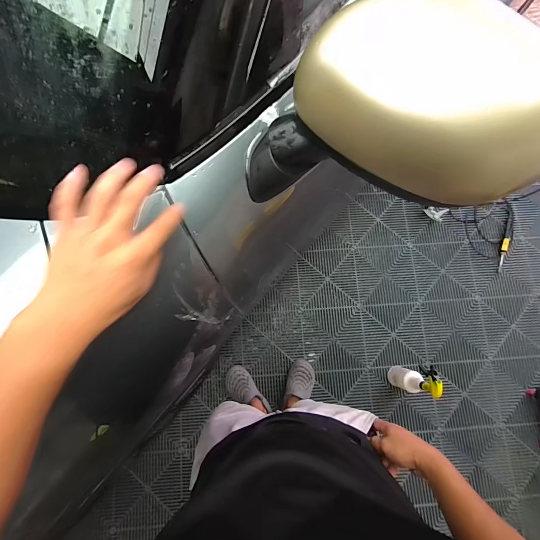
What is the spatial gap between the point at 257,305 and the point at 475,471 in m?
1.12

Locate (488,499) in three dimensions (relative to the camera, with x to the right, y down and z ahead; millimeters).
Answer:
(867, 912, 1198)

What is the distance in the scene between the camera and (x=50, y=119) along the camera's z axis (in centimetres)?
32.9

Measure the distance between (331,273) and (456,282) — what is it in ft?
1.86

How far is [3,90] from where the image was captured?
12.48 inches

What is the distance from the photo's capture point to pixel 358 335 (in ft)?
4.43

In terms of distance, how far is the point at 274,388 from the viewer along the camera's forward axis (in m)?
1.29

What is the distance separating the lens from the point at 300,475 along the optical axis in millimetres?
348

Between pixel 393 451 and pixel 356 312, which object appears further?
pixel 356 312

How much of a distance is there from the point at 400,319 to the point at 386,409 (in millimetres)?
392

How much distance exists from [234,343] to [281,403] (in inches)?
12.65

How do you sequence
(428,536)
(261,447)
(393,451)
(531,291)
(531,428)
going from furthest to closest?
(531,291) > (531,428) > (393,451) > (261,447) > (428,536)

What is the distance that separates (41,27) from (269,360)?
48.63 inches

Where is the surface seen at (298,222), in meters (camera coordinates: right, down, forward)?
(0.131, -0.222, 1.400)

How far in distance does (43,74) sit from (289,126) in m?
0.26

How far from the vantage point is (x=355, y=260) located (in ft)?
4.60

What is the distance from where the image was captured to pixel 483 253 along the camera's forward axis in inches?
55.26

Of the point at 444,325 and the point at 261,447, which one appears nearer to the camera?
the point at 261,447

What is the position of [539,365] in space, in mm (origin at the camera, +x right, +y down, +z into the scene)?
(1153, 409, 1293)

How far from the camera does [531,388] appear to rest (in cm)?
124.5

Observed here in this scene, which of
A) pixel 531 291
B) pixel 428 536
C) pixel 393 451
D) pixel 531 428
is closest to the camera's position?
pixel 428 536

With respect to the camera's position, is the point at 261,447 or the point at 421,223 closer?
the point at 261,447

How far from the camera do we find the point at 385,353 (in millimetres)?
1324
